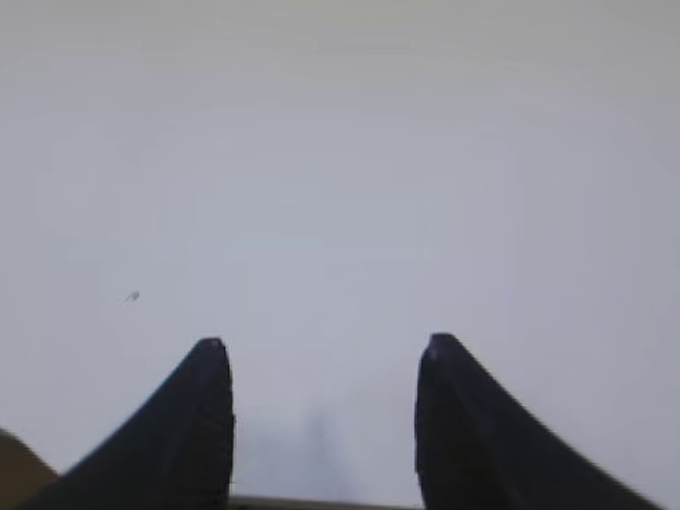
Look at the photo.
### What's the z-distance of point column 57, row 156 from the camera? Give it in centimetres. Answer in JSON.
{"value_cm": 42.4}

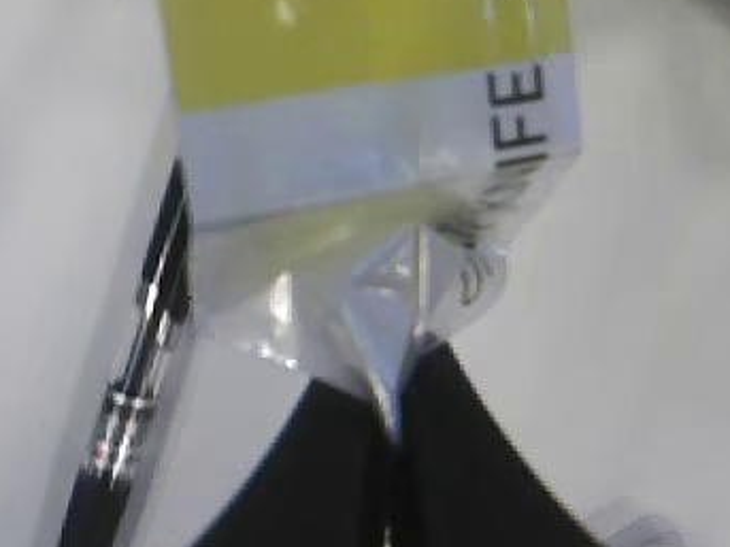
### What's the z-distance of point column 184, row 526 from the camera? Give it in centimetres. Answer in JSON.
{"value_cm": 24.0}

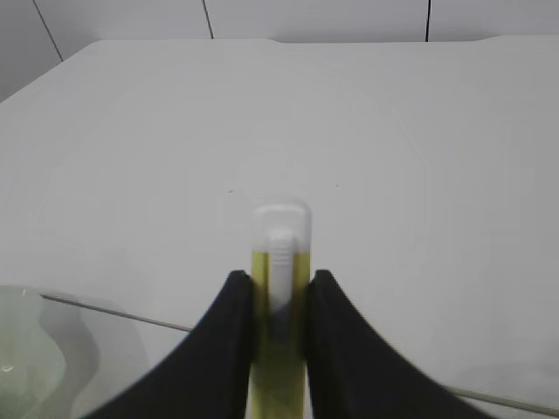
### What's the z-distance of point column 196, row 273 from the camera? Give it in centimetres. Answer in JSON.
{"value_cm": 39.4}

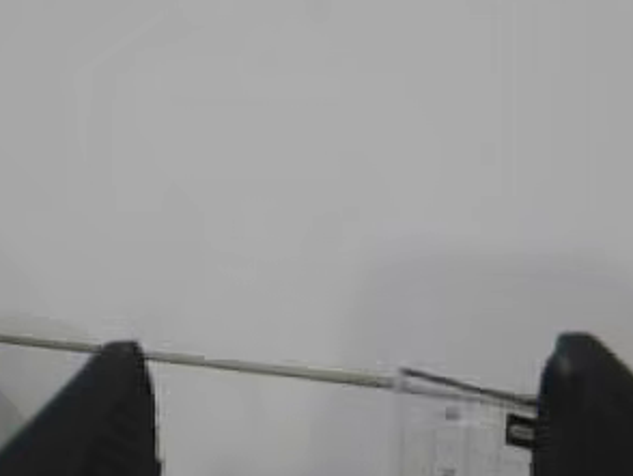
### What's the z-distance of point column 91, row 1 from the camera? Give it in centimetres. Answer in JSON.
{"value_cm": 50.0}

